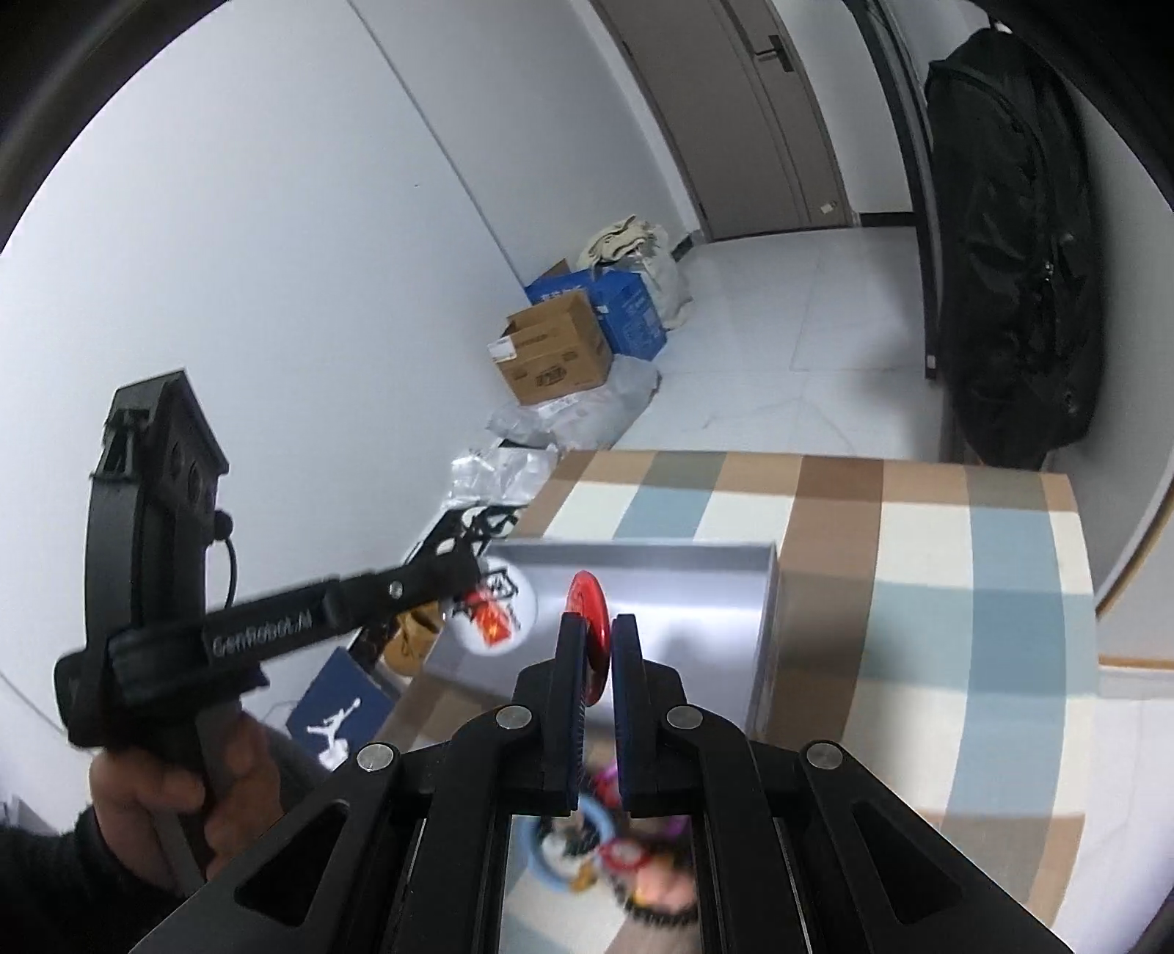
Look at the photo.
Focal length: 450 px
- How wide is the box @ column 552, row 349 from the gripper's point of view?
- 11 inches, roughly.
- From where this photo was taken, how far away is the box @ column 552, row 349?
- Roughly 43 inches.
